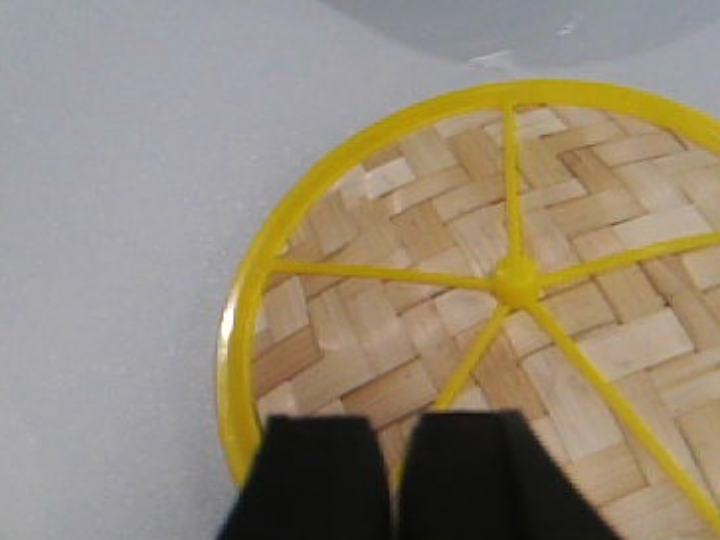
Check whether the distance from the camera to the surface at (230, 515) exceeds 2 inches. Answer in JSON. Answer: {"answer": true}
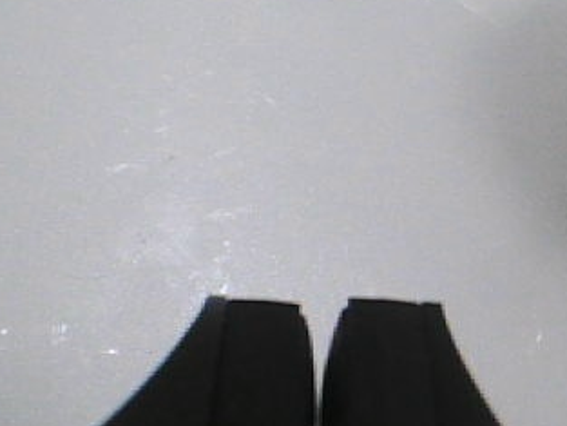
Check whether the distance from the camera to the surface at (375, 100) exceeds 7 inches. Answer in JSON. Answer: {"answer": true}
